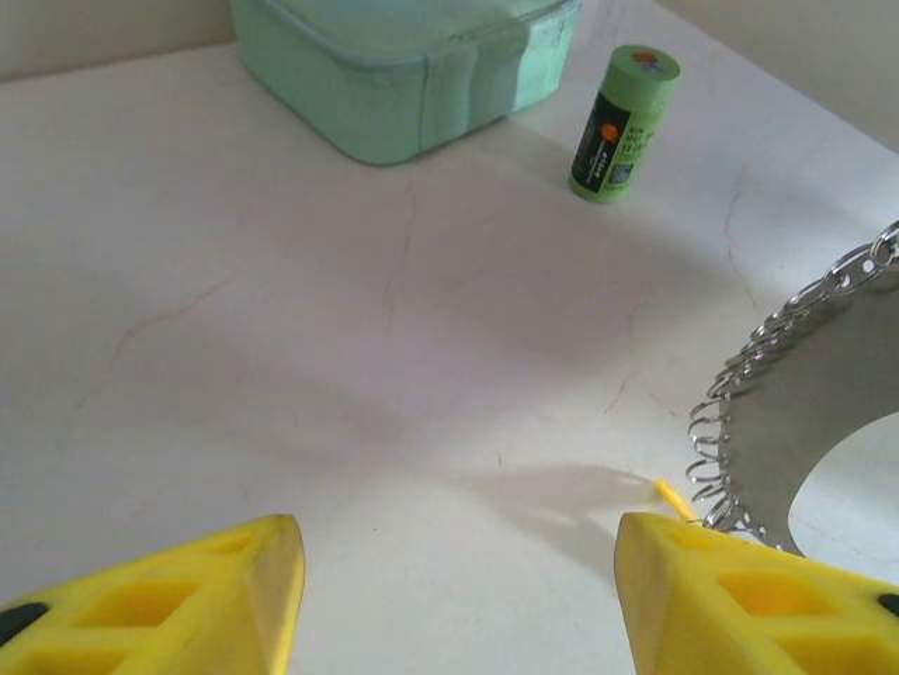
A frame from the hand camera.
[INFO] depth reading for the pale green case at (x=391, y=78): 384 mm.
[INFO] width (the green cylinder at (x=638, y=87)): 48 mm.
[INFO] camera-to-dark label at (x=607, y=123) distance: 398 mm.
